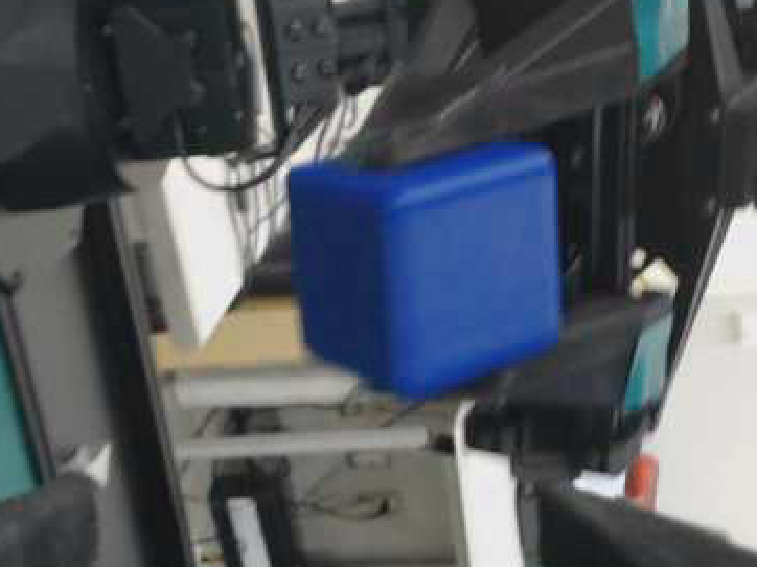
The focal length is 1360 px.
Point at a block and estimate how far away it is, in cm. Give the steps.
Location: (425, 260)
Endpoints: (293, 288), (558, 261)
Size in pixels = √((558 − 293)² + (288 − 261)²) = 266 px
Physical size ≈ 5.4 cm
Depth = focal length × physical size ÷ size in pixels = 1360 × 5.4 ÷ 266 = 27.6 cm
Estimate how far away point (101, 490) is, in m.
0.81
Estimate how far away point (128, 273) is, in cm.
81.7
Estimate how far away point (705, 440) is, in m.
2.28
